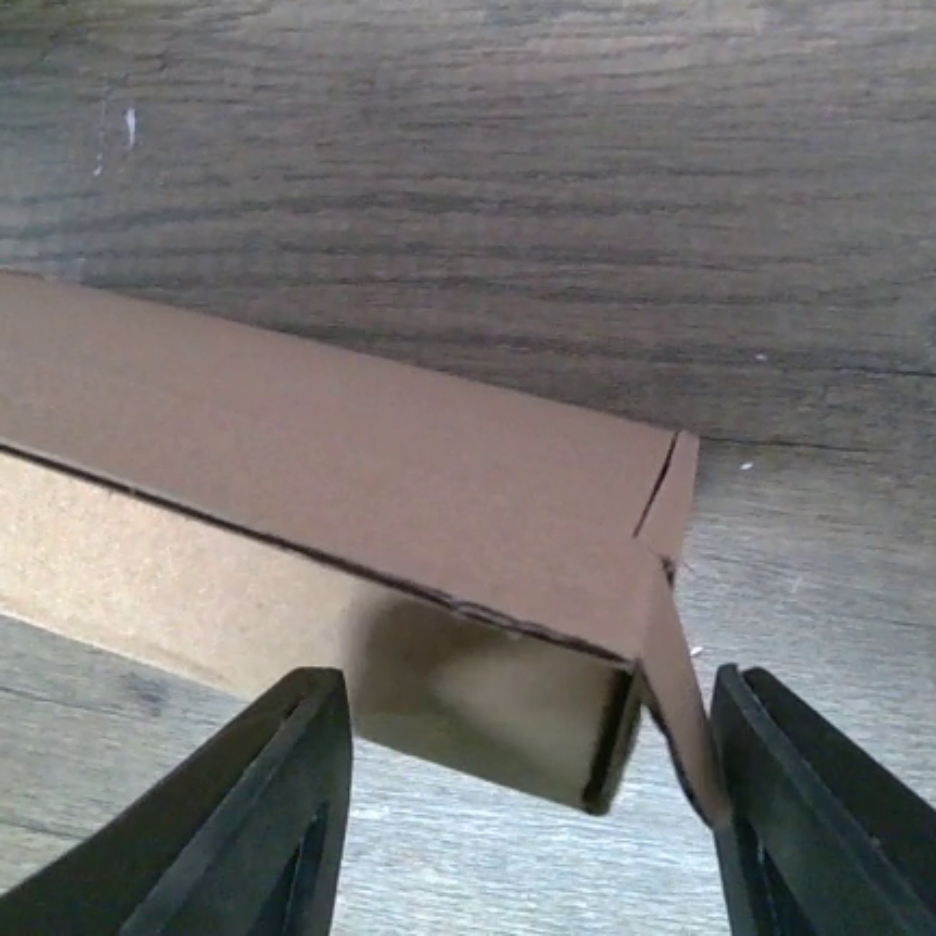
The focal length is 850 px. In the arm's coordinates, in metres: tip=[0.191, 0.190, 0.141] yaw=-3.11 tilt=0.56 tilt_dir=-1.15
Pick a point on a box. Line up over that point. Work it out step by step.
Box: at (111, 524)
Going straight down, the gripper lands at: (528, 720)
Offset right in the image ≈ -0.050 m
Offset up in the image ≈ 0.022 m
Image right, in the arm's axes = (cos(yaw), sin(yaw)) = (cos(-3.11), sin(-3.11)) = (-1.000, -0.032)
Image up, in the arm's axes = (-sin(yaw), cos(yaw)) = (0.032, -1.000)
Move = offset right · image right + offset up · image up = -0.050 · (-1.000, -0.032) + 0.022 · (0.032, -1.000) = (0.051, -0.020) m
Target = tip + move = (0.191, 0.190) + (0.051, -0.020) = (0.242, 0.170) m
Length of the move = √(0.051² + (-0.020)²) = 0.055 m
Lined up to begin with (within 0.02 m)? 0.055 ≥ 0.02, so no
